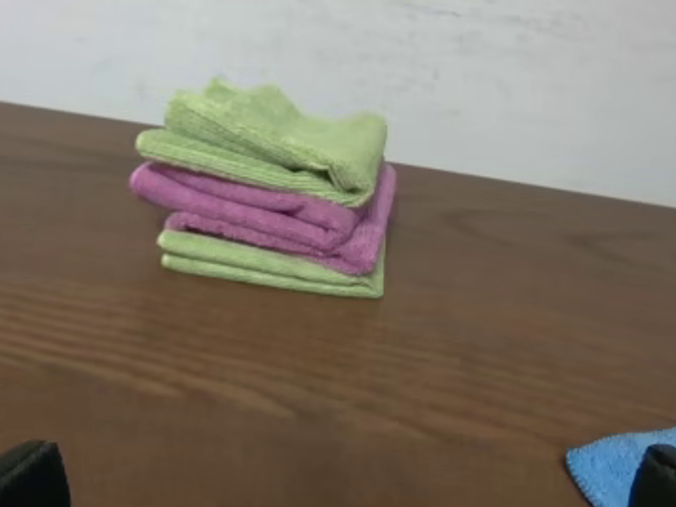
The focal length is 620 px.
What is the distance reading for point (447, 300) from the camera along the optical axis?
1.415 ft

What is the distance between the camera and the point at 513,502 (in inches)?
11.60

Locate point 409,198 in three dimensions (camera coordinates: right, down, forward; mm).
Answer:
(65, -50, 564)

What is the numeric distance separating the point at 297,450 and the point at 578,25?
0.483 metres

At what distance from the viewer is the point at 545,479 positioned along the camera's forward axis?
12.13 inches

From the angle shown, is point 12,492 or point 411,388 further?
point 411,388

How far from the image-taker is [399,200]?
1.830 feet

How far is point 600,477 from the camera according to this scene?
31.2 cm

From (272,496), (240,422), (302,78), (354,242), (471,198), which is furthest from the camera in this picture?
(302,78)

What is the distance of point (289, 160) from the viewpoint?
392 millimetres

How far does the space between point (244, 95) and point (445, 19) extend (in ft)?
0.860

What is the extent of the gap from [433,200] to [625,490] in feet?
1.030

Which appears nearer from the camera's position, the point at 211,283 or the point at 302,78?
the point at 211,283

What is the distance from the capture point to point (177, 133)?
0.397 m

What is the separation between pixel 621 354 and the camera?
1.322ft

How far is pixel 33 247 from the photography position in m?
0.431

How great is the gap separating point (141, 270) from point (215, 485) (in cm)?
18.5

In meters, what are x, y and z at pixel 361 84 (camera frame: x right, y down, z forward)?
(0.025, -0.175, 0.638)

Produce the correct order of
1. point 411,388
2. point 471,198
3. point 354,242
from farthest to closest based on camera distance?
1. point 471,198
2. point 354,242
3. point 411,388

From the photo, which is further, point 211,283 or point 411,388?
point 211,283

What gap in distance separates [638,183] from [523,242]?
205mm

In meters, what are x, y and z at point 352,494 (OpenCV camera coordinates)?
(0.007, 0.113, 0.289)

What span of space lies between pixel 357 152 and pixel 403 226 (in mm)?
122
